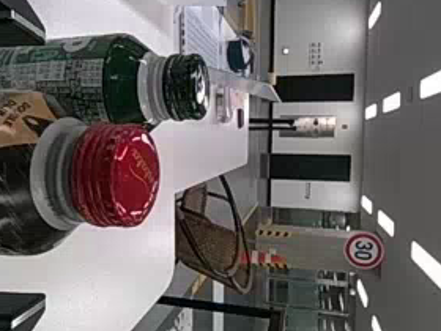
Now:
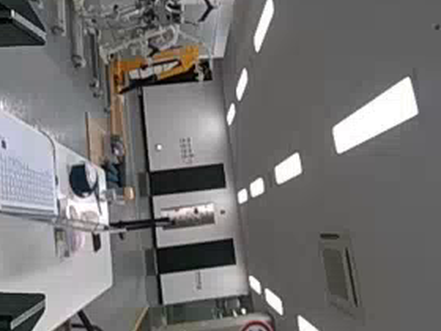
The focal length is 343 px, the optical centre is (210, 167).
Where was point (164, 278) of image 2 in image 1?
[274, 182]
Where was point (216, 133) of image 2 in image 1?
[352, 38]
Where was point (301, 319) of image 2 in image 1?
[415, 244]
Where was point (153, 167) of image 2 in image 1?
[277, 72]
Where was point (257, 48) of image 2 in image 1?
out of view
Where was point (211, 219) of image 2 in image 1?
[331, 133]
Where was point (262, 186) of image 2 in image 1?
[398, 101]
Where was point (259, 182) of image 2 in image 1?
[395, 96]
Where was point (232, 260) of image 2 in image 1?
[346, 177]
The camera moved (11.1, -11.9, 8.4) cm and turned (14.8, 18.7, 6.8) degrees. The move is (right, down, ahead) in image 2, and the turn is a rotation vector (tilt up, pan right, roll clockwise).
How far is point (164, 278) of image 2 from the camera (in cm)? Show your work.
In image 1: (274, 182)
Lens distortion: small
Without the rotation = (274, 182) rotated by (-14.8, -18.7, -6.8) degrees = (168, 273)
Disparity in y = 273 − 278 = -5 px, too small to triangulate
Depth by eye ≈ 989.1 cm
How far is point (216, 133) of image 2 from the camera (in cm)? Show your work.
In image 1: (352, 38)
Lens distortion: small
Without the rotation = (352, 38) rotated by (-14.8, -18.7, -6.8) degrees = (219, 130)
Disparity in x = 219 − 216 = 3 px, too small to triangulate
Depth by eye ≈ 1035.9 cm
